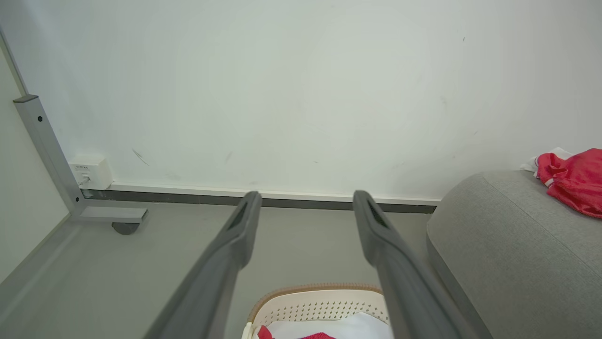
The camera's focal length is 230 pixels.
> Is the basket at (315, 303) more than 100 cm from where the picture was taken? True or false?
false
> How far are the basket at (315, 303) and the seat at (507, 244) from each other?
Approximately 40.1 cm.
> What's the distance from my viewpoint to the seat at (507, 244)?
The seat at (507, 244) sits about 44.0 cm away.
> 40 cm: is the spot at pixel (243, 133) farther than that from the camera? True or false?
true
